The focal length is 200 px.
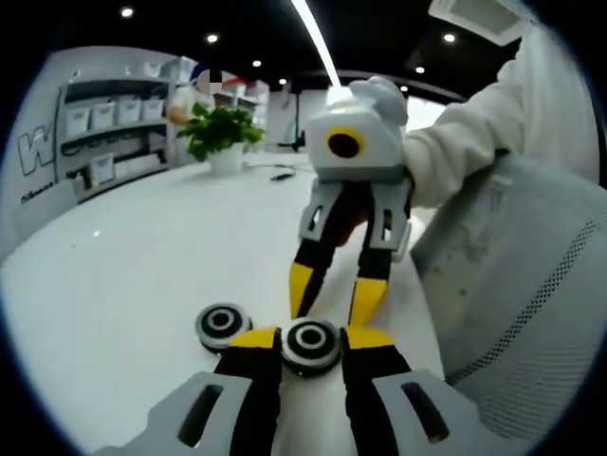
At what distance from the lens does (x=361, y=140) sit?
0.411ft

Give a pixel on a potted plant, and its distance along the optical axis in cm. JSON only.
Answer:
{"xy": [220, 128], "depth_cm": 62.0}

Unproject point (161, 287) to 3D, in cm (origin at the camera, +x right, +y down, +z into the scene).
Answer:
(-15.6, 5.9, 16.8)

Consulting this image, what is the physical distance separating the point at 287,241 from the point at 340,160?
0.511ft

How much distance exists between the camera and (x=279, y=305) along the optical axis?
0.169 m

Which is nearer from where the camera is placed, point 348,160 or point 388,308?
point 348,160

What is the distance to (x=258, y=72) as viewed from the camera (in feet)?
11.042

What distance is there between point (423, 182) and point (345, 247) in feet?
0.432

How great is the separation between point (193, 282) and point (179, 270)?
0.110 feet

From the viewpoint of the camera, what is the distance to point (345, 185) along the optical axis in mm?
170

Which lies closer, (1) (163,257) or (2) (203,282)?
(2) (203,282)

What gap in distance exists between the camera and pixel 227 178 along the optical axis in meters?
0.660

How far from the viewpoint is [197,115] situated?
625mm

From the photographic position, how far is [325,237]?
0.167m

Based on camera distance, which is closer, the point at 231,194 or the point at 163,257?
the point at 163,257

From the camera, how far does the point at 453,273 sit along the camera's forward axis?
0.200m

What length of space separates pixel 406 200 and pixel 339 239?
0.071 m

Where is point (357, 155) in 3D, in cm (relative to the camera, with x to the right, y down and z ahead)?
(3.6, -5.5, 13.5)
